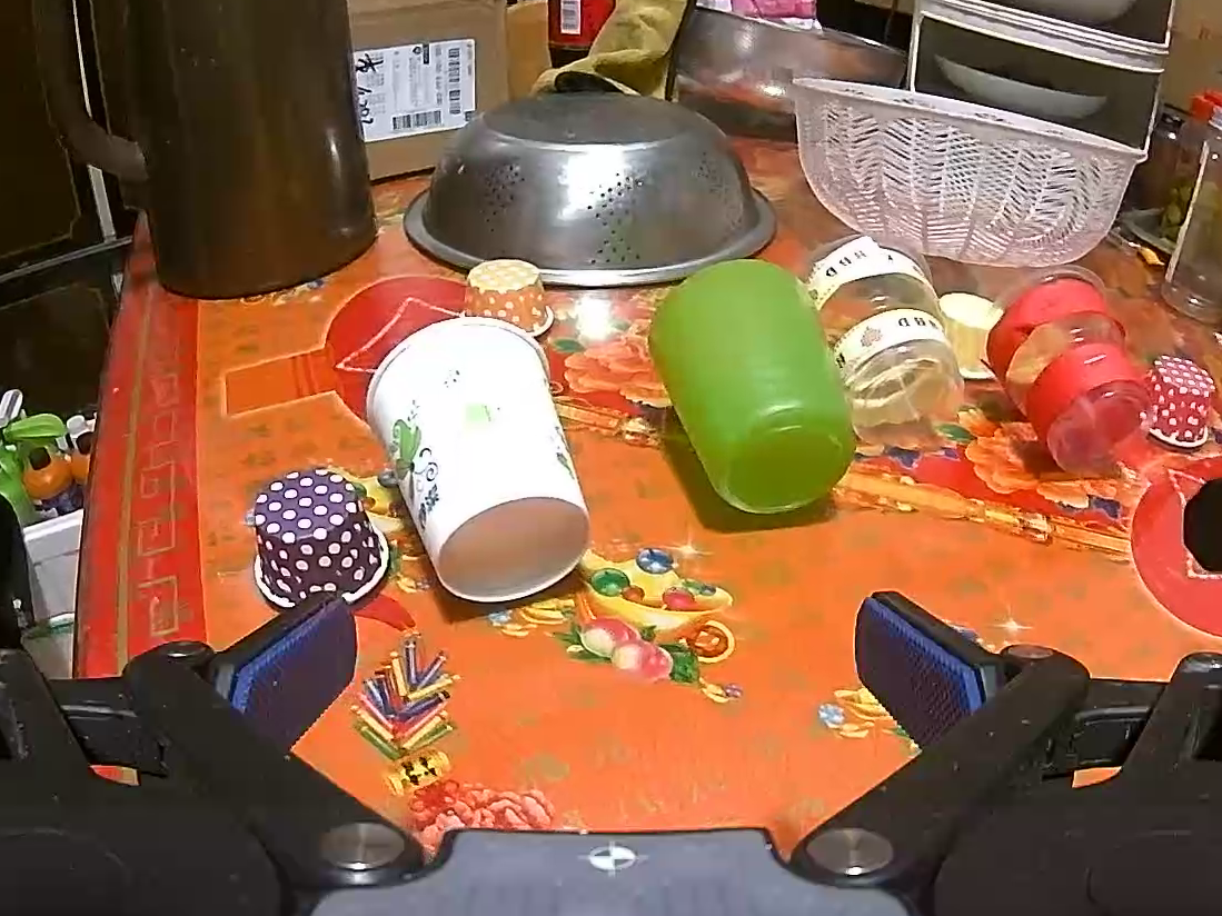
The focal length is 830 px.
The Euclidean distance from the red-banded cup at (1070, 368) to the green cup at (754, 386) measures 15 cm.
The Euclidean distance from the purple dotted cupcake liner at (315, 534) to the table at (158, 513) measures 11 cm.
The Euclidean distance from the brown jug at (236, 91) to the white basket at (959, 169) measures 42 cm.
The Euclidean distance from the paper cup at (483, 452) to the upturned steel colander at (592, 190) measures 27 cm.
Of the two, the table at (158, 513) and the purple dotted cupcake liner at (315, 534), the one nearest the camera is the purple dotted cupcake liner.
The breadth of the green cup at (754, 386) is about 6 cm.
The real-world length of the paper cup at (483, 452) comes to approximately 10 cm.
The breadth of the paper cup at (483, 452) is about 6 cm.
